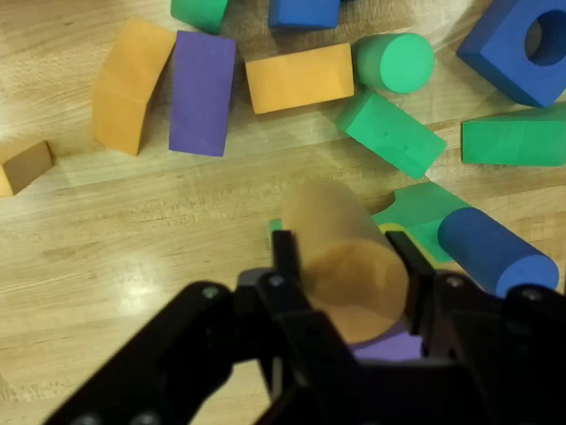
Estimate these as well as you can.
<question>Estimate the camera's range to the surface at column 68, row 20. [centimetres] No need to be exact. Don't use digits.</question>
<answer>Thirty-one centimetres.</answer>
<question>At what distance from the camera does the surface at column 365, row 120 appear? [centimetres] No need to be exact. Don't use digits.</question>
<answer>Thirty-three centimetres.</answer>
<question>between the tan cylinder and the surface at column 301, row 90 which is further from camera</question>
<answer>The surface at column 301, row 90.</answer>
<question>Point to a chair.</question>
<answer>Not in this picture.</answer>
